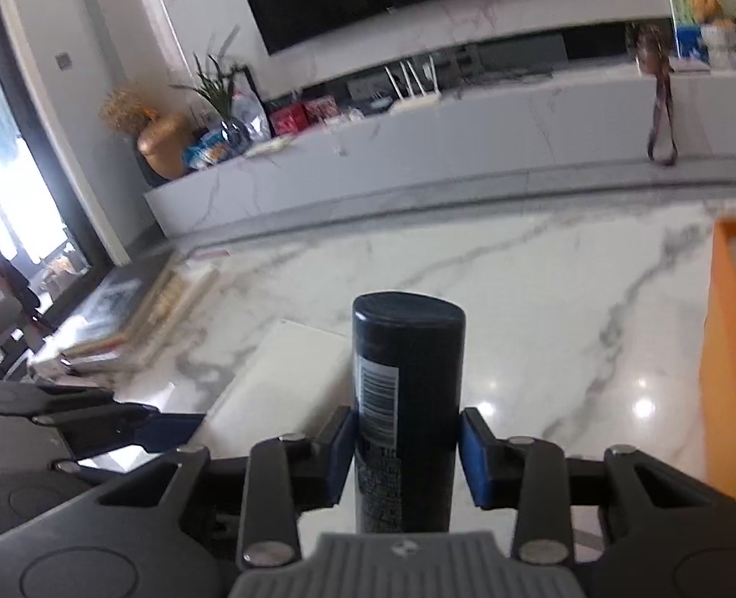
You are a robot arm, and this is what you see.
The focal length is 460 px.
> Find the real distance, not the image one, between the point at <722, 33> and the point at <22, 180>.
About 3.5 meters.
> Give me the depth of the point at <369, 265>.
About 0.5 meters.
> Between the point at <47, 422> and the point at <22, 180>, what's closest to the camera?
The point at <47, 422>.
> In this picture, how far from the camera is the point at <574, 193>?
About 1.3 meters.
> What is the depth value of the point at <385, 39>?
About 1.7 meters.
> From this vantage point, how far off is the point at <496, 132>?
About 1.5 meters.
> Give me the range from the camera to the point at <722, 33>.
About 1.0 meters.
